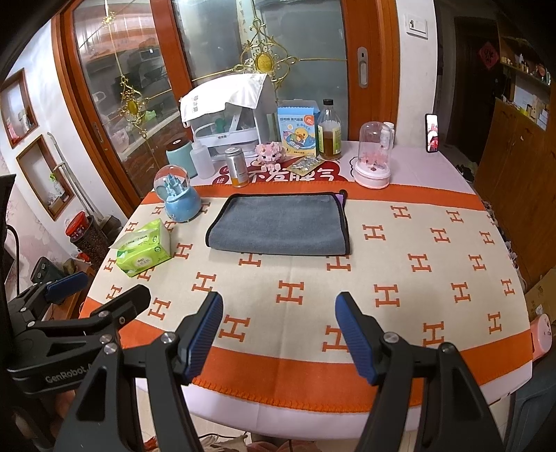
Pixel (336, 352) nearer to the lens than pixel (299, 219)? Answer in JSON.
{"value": true}
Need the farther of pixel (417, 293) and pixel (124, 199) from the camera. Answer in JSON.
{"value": "pixel (124, 199)"}
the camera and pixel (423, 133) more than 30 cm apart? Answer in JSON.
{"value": true}
